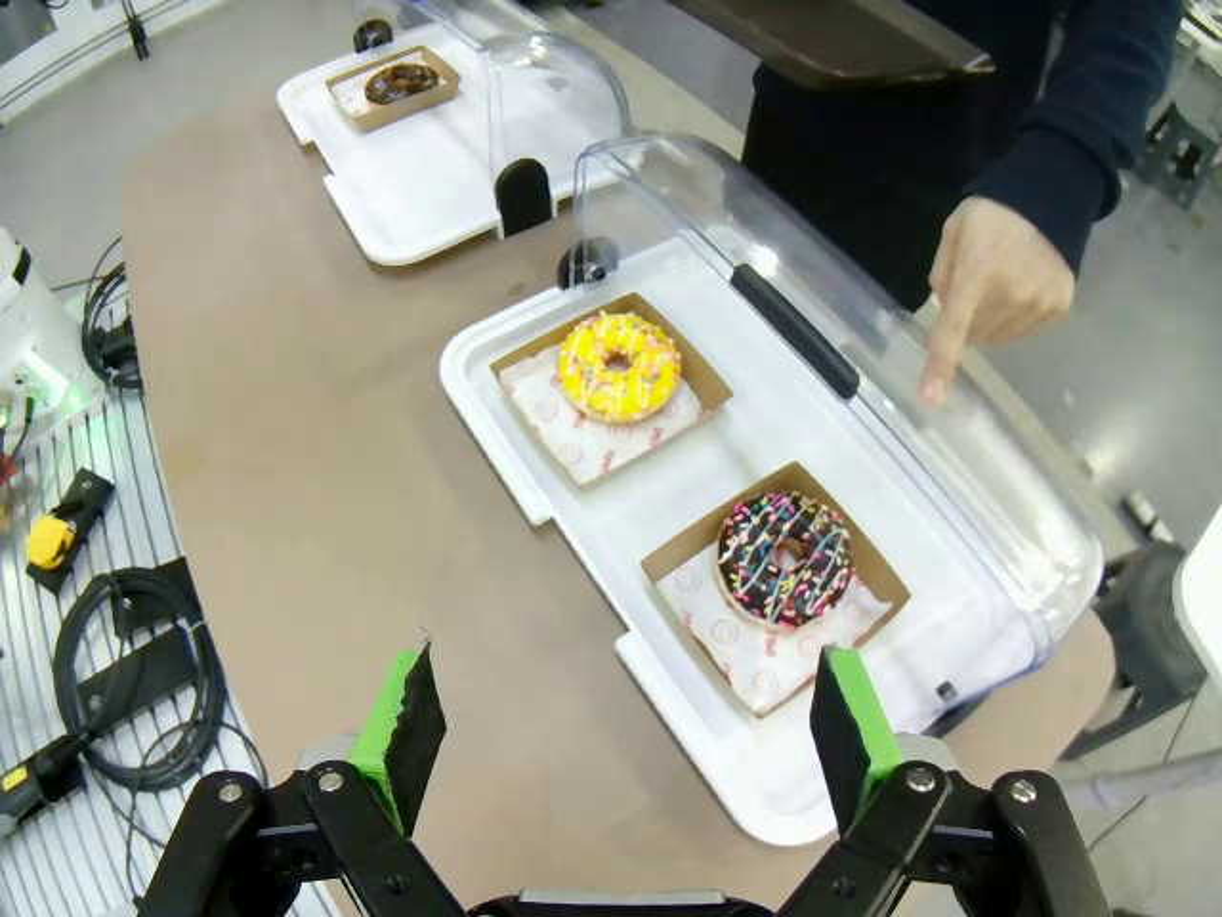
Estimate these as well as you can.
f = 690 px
Toward the sprinkled chocolate donut near (x=401, y=81) in the image: is the yellow donut near (x=621, y=367) moved up or down?
[A] up [B] down
[A] up
If the yellow donut near (x=621, y=367) were picked up and set down at the sprinkled chocolate donut near (x=401, y=81), which way would it have moved across the image: left or right?
[A] right [B] left
[B] left
Is the yellow donut near (x=621, y=367) too wide to grasp if the fingers open to 6 inches?
[A] No [B] Yes
[A] No
